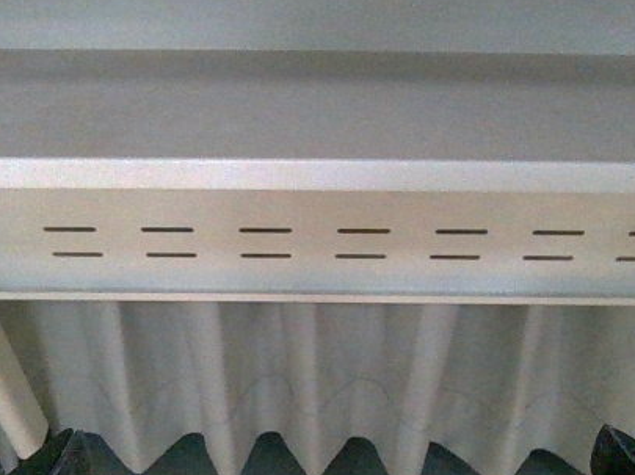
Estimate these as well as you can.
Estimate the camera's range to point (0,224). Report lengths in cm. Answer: 51.2 cm
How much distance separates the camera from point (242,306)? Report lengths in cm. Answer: 68.2 cm
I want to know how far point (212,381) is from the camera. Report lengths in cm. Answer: 68.7 cm
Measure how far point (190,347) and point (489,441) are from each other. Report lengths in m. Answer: 0.375 m
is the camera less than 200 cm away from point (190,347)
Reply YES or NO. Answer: YES
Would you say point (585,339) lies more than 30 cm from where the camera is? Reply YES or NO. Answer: YES
